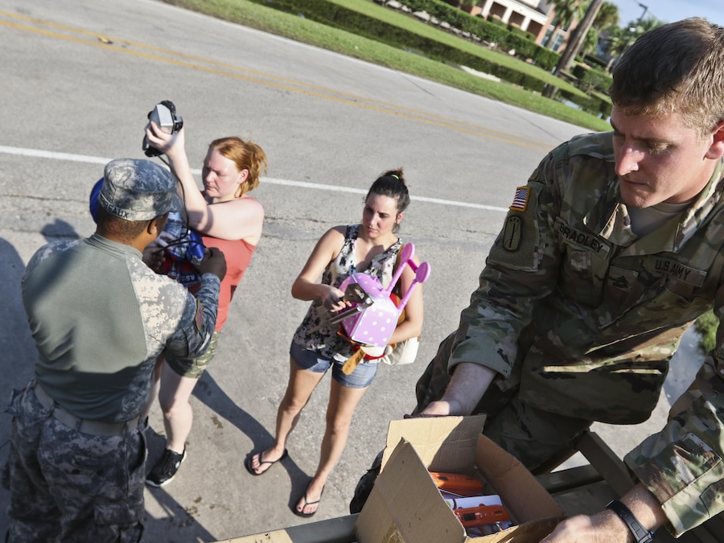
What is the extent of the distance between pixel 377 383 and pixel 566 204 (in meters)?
2.94

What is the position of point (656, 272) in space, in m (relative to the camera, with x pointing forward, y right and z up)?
(2.08, 1.01, 0.00)

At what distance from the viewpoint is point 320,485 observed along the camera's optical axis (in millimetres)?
3694

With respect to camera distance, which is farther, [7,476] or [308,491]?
[308,491]

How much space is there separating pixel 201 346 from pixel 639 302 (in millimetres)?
1669

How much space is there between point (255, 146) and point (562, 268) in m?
1.94

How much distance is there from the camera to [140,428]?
2609mm

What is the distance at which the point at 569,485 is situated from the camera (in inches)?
91.3

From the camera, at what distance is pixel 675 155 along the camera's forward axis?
1.74m

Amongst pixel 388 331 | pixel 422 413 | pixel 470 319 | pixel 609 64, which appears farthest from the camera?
pixel 609 64

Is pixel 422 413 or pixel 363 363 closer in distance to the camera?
pixel 422 413

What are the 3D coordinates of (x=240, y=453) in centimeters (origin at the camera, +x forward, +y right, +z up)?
(388, -75, -114)

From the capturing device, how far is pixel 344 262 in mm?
3443

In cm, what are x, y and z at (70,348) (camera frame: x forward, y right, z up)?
(222, -103, -27)

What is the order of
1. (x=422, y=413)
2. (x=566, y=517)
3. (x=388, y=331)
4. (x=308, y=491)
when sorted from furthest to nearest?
(x=308, y=491)
(x=388, y=331)
(x=422, y=413)
(x=566, y=517)

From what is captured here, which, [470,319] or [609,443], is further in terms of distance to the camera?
[609,443]

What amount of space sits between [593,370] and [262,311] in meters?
3.23

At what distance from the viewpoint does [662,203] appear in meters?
2.04

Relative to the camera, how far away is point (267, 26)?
15.0 meters

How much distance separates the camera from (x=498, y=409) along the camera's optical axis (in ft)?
8.28

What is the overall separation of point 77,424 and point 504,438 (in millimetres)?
1644

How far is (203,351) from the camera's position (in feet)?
8.58

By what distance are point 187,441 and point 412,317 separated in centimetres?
162
